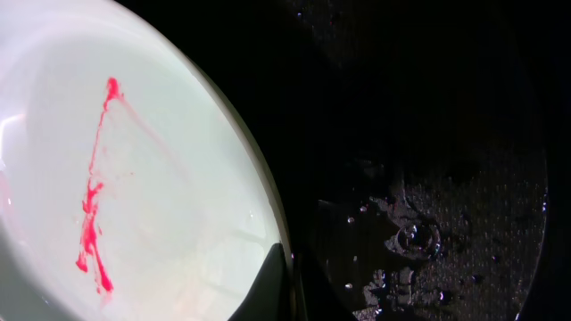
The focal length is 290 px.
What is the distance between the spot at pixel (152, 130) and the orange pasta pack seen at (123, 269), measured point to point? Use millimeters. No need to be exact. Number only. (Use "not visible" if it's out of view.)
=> not visible
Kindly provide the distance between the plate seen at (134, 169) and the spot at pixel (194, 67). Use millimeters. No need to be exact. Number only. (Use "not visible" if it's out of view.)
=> 61
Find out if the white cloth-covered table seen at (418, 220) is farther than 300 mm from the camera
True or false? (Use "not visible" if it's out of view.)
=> not visible
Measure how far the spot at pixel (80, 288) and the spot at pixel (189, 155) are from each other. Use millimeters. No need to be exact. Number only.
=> 126
